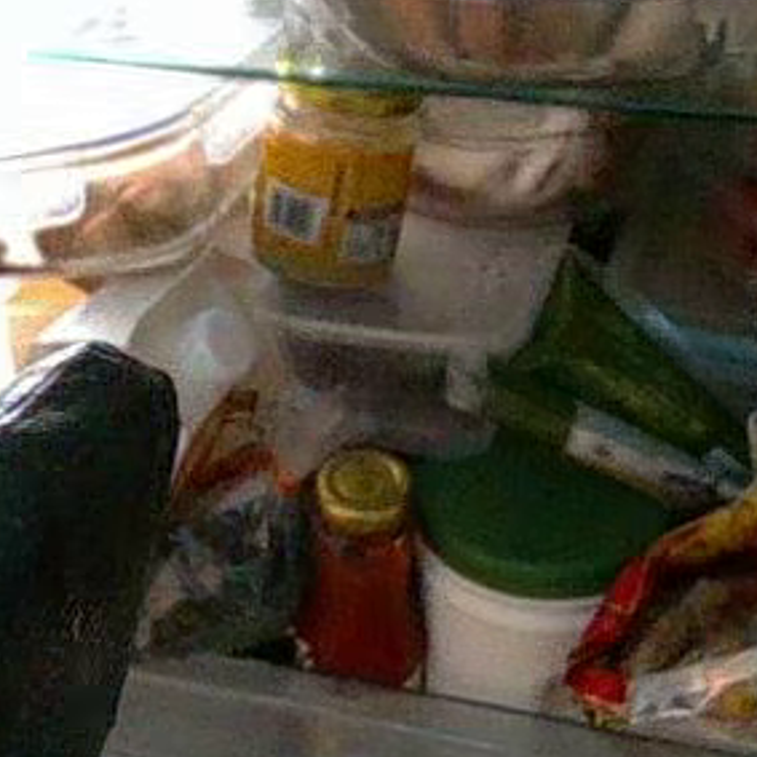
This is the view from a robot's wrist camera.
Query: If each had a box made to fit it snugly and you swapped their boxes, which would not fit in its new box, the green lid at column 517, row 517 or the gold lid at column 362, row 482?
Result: the green lid
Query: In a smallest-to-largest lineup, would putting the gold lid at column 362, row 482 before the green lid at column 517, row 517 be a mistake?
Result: no
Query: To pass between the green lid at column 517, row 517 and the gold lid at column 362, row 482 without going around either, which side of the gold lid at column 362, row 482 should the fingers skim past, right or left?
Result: right
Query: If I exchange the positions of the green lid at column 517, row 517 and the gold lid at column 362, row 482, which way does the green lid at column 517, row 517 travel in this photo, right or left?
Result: left
